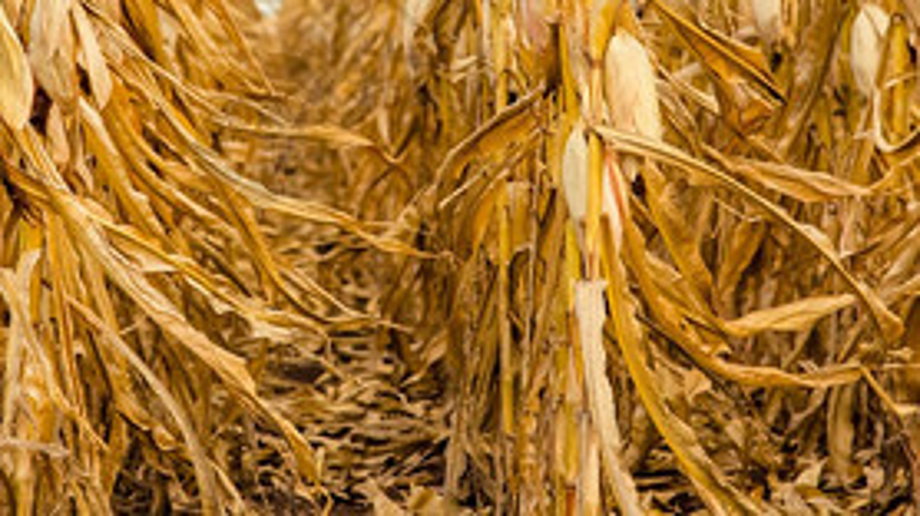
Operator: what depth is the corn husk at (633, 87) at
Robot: 3.74 m.
